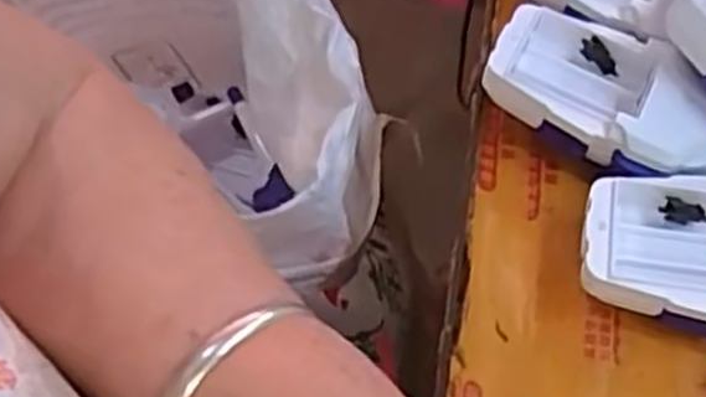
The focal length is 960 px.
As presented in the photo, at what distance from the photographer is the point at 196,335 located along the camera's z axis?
0.292 m

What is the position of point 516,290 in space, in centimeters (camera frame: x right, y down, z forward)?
(6.5, 3.7, 37.7)

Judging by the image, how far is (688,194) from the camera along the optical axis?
370 millimetres

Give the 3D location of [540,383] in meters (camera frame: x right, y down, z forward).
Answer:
(0.069, 0.069, 0.350)

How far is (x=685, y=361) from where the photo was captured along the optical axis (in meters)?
0.352

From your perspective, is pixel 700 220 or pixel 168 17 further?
pixel 168 17

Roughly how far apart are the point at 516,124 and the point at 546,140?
1.5 cm

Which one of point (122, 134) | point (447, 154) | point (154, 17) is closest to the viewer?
point (122, 134)

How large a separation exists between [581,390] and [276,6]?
296mm

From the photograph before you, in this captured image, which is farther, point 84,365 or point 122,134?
point 122,134

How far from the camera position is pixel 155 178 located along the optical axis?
1.113 ft

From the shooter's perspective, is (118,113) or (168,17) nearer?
(118,113)

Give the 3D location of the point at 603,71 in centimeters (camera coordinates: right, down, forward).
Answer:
(11.1, -5.7, 41.8)

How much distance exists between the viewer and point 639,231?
0.371m

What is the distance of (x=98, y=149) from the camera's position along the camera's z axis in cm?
34.3

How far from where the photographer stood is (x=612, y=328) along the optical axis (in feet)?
1.186

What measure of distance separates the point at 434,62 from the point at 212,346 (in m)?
1.214

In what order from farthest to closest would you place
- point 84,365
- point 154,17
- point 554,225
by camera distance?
point 154,17 → point 554,225 → point 84,365

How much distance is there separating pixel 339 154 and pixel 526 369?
165 mm

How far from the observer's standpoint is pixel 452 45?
1435 millimetres

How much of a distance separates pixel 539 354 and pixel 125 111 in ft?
0.573

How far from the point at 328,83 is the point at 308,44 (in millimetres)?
32

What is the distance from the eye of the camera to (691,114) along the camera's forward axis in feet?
1.253
